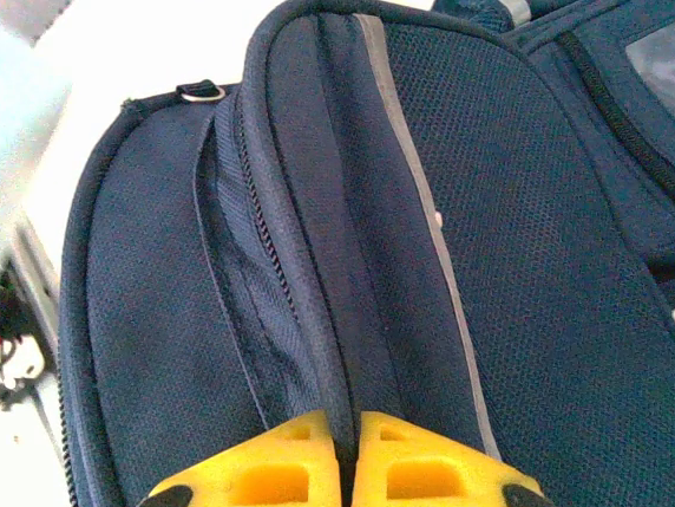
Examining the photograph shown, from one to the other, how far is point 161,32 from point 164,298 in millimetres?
431

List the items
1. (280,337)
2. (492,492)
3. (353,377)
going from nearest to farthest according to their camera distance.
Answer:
(492,492) < (353,377) < (280,337)

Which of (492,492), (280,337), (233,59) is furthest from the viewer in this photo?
(233,59)

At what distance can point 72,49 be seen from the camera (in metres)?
0.509

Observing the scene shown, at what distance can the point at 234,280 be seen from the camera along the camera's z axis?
0.394 ft

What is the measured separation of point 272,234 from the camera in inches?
3.71

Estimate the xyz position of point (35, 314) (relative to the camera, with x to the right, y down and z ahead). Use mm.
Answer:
(-280, 57, 425)

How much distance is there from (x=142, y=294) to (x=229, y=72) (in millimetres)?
343

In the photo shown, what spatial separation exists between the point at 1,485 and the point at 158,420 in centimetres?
41.3

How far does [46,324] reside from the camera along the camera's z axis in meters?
0.419

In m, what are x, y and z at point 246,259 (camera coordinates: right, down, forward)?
(-0.023, 0.002, 0.118)

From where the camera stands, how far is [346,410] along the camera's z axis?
0.263 ft

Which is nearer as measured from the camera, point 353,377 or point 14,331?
point 353,377

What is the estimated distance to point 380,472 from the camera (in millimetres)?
68

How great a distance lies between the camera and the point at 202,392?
114 millimetres

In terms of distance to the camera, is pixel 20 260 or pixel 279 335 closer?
pixel 279 335

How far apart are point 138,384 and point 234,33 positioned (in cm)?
39.3

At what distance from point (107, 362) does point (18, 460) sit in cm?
39.0

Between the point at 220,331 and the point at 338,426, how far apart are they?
5.2 centimetres

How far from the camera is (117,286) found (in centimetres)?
12.2

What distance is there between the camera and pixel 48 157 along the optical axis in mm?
480

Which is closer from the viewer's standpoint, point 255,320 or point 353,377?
point 353,377

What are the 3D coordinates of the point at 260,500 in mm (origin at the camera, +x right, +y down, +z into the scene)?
(-12, 38, 70)
